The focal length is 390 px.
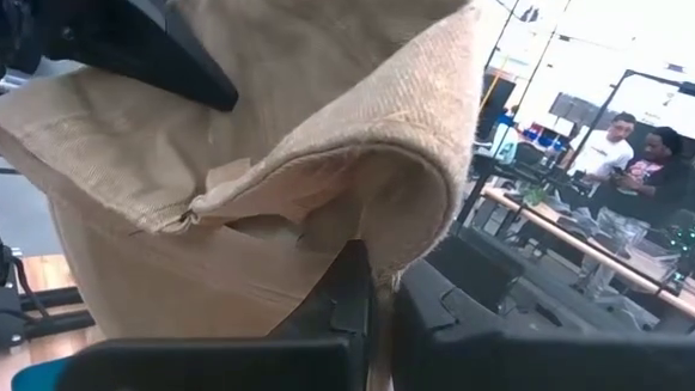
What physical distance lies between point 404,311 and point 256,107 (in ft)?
0.394

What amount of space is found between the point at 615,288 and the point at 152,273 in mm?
2986

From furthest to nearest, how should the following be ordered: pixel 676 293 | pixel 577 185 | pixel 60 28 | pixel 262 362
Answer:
pixel 577 185, pixel 676 293, pixel 60 28, pixel 262 362

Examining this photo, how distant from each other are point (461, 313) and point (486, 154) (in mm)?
3509

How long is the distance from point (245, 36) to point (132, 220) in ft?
0.291

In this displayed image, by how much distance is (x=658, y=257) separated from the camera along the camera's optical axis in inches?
97.00

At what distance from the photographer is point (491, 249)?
2456 millimetres

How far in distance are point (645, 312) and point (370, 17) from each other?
2.862 m

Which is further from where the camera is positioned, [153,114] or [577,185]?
[577,185]

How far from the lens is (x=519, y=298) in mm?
2751

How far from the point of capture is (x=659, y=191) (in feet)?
11.193

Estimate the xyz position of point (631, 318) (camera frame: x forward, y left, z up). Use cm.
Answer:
(234.4, -168.5, -73.2)

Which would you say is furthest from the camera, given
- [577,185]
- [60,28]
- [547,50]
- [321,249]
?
[547,50]

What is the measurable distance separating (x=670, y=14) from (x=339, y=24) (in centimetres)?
448.5

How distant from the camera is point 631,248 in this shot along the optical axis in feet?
8.324

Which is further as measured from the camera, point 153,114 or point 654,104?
point 654,104

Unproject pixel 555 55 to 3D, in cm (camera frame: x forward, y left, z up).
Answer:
(387.4, -206.5, 139.1)

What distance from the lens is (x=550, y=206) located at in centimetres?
275.6

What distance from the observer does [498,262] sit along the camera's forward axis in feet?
7.577

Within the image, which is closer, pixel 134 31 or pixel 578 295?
pixel 134 31

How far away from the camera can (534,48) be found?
3975 mm

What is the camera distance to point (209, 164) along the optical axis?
16.1 centimetres

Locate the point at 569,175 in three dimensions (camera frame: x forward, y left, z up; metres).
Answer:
(3.520, -1.995, 0.184)
